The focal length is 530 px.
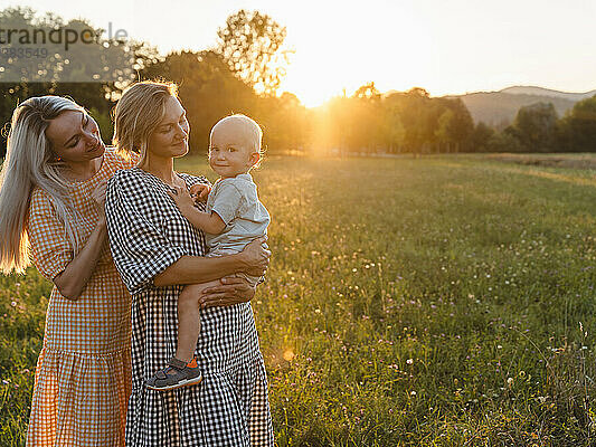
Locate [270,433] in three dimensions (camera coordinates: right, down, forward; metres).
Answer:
(-0.15, 1.10, 2.79)

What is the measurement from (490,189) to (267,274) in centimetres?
1329

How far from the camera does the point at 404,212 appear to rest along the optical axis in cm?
1342

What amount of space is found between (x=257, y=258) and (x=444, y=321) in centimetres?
370

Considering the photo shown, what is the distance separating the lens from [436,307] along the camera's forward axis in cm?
610

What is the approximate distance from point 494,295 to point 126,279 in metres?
5.52

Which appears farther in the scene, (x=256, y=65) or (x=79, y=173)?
(x=256, y=65)

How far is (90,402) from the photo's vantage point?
9.07 ft

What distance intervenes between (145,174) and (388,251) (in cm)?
673

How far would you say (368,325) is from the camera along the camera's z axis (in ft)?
18.6

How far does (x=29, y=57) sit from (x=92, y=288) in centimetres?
5572

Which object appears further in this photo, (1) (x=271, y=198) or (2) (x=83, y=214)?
(1) (x=271, y=198)

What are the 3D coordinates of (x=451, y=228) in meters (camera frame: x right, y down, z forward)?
(3.18, 0.10, 10.96)

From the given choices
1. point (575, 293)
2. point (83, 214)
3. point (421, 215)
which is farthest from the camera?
point (421, 215)

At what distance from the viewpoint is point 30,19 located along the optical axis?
54.6 m

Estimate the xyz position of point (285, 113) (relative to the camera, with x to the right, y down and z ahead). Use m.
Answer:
(-1.41, -12.66, 60.85)

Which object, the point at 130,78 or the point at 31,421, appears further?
the point at 130,78

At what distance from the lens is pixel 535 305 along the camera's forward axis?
624 cm

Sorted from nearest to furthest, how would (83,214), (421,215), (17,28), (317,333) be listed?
(83,214), (317,333), (421,215), (17,28)

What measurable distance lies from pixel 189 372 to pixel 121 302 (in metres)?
0.71

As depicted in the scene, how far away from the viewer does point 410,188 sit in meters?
20.5

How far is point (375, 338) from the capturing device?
5328 millimetres

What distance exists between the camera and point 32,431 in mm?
2849
